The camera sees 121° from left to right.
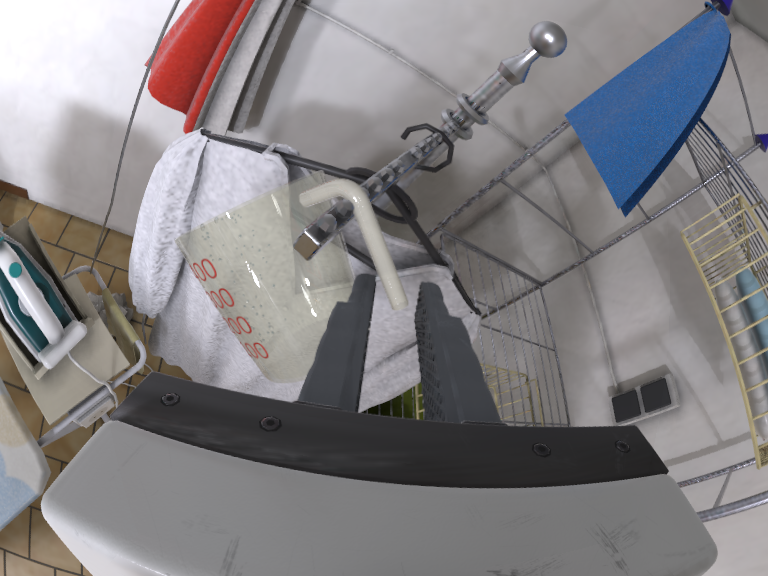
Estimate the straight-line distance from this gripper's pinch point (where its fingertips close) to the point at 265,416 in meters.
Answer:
0.14

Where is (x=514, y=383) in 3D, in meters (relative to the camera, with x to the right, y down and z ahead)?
(0.385, 0.282, 1.002)

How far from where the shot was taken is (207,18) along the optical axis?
0.53 meters

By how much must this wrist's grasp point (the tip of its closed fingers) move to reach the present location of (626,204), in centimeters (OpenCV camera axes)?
(28.5, -10.6, 15.5)

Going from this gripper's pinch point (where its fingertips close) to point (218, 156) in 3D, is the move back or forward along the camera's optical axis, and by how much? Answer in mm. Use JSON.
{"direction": "forward", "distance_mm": 130}

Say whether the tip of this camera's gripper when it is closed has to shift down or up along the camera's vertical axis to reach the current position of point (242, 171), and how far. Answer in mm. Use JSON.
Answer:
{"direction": "up", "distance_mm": 126}

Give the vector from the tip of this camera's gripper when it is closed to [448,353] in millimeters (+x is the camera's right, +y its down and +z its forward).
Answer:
(16, 18, -80)

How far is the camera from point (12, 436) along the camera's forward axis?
1.075 feet

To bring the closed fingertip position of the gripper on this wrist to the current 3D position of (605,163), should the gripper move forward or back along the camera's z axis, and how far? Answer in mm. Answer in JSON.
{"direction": "forward", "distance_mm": 173}

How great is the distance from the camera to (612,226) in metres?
0.86

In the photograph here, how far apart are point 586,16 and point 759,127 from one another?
537mm

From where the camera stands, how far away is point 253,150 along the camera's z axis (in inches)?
13.11

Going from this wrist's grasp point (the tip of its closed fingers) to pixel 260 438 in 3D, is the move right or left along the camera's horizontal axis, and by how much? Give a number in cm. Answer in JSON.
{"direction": "left", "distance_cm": 3.1}

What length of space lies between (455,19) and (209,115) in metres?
0.65

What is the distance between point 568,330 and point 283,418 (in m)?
0.99

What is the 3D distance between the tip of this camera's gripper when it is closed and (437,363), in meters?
0.09

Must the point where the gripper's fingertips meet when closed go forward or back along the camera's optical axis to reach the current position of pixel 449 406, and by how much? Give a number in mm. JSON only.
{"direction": "back", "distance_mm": 108}

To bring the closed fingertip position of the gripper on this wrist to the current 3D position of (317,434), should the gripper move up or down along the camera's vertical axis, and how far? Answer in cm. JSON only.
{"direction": "down", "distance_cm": 2.4}

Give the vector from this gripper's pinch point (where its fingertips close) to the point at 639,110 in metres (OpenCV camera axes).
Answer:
(0.324, -0.235, 0.142)

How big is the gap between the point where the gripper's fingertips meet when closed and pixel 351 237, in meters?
0.23
